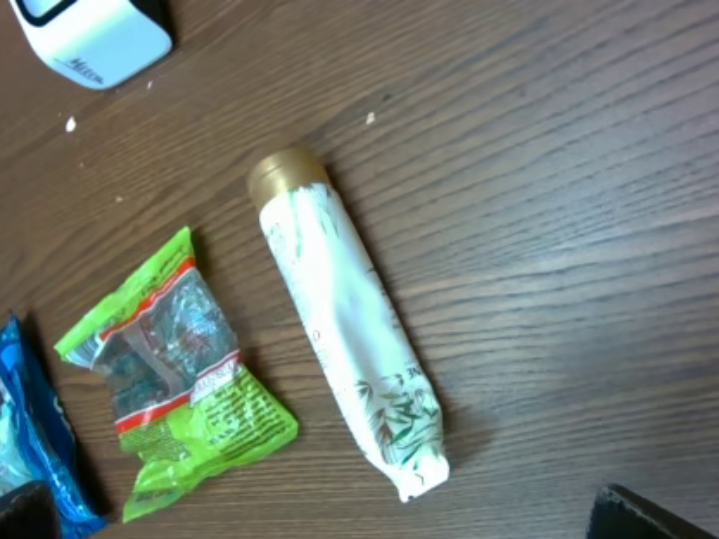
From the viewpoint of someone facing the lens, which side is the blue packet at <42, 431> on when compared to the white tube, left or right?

right

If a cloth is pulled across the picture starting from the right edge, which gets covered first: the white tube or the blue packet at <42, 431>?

the white tube

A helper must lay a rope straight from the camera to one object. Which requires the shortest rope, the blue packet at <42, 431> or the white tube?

the white tube

